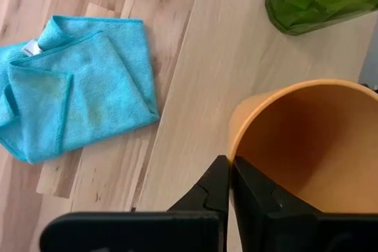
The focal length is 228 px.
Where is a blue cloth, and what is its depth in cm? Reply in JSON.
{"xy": [64, 88], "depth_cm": 30.0}
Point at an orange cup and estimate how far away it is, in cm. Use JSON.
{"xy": [323, 151], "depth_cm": 15.1}
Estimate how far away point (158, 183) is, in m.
0.211
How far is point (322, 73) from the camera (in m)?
0.241
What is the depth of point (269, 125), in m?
0.176
